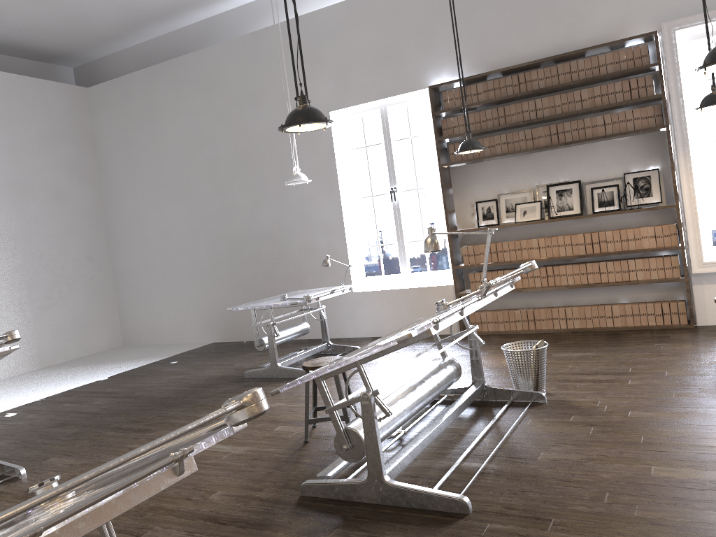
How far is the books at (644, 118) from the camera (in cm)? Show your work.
Edge pixels: (643, 107), (645, 128)
True span ≈ 22.3 cm
Span in the image = √((645 − 643)² + (128 − 107)²) = 21 px
Focal length ≈ 620 px
Distance from the camera = focal length × true span ÷ span in the image = 620 × 22.3 ÷ 21 = 658.4 cm
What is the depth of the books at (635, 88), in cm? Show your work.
Edge pixels: (633, 78), (635, 99)
True span ≈ 21.6 cm
Span in the image = √((635 − 633)² + (99 − 78)²) = 21 px
Distance from the camera = focal length × true span ÷ span in the image = 620 × 21.6 ÷ 21 = 637.7 cm
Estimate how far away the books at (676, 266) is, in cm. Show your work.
Edge pixels: (674, 254), (677, 278)
True span ≈ 24.6 cm
Span in the image = √((677 − 674)² + (278 − 254)²) = 24 px
Distance from the camera = focal length × true span ÷ span in the image = 620 × 24.6 ÷ 24 = 635.5 cm
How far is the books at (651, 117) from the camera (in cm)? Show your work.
Edge pixels: (649, 106), (652, 127)
True span ≈ 22.3 cm
Span in the image = √((652 − 649)² + (127 − 106)²) = 21 px
Distance from the camera = focal length × true span ÷ span in the image = 620 × 22.3 ÷ 21 = 658.4 cm
